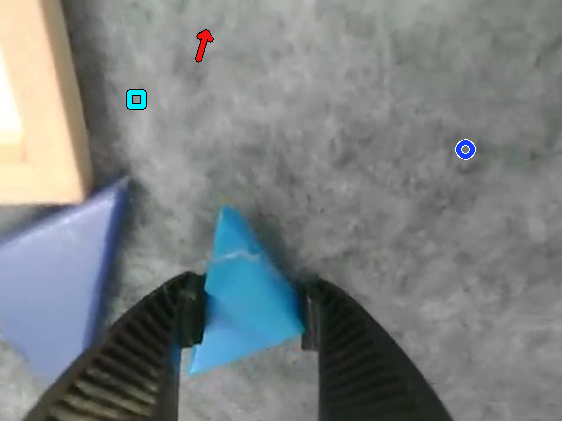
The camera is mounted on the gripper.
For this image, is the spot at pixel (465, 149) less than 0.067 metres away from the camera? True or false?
false
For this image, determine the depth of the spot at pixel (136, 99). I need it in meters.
0.099
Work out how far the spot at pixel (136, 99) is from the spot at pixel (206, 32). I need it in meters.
0.020
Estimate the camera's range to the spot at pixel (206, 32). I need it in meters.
0.093
